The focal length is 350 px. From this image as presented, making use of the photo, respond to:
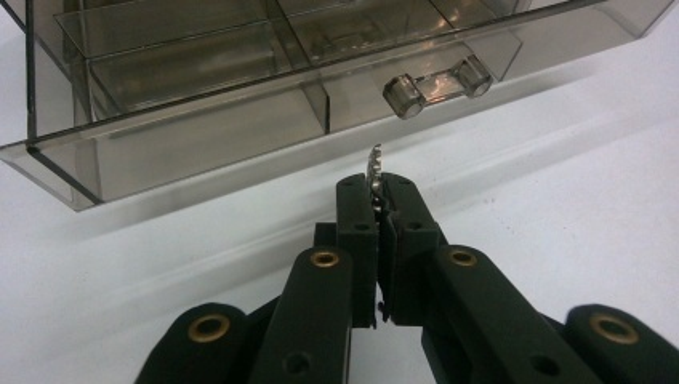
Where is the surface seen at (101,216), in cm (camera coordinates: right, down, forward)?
(-9.6, 1.0, 14.0)

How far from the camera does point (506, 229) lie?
0.453 feet

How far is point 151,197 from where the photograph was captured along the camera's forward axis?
0.144 m

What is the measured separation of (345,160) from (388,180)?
5.5 cm

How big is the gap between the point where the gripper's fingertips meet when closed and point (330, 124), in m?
0.032

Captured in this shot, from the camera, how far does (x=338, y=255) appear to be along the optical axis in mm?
73

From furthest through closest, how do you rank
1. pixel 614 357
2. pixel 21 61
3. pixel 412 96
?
pixel 21 61
pixel 412 96
pixel 614 357

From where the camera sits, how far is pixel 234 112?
3.67 inches

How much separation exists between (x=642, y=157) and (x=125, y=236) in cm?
22.6

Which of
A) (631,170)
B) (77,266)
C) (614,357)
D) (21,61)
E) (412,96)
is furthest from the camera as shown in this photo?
(21,61)

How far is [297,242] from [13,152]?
8.5cm

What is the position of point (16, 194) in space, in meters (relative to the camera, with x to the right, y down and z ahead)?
(-0.135, 0.001, 0.145)

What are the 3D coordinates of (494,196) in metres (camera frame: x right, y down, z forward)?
(0.065, 0.002, 0.146)

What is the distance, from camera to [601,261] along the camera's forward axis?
0.131 metres

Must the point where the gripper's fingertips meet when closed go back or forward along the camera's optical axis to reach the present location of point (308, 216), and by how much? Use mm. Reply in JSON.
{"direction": "forward", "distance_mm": 27}

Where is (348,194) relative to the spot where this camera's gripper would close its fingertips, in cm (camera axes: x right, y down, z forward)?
(-0.7, -0.7, -1.8)

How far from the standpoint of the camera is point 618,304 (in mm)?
123

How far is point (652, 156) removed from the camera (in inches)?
6.23

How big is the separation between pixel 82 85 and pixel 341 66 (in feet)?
0.307

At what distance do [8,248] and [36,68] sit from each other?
82 mm

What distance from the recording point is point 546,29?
0.118m

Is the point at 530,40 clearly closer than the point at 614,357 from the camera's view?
No

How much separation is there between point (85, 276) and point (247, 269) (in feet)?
0.194

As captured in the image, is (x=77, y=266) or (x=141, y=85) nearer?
(x=77, y=266)

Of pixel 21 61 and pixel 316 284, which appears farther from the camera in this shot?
pixel 21 61

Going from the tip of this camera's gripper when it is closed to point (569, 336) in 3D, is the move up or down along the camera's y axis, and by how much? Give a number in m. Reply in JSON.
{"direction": "down", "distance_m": 0.017}

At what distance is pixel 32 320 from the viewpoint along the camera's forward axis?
11.8 cm
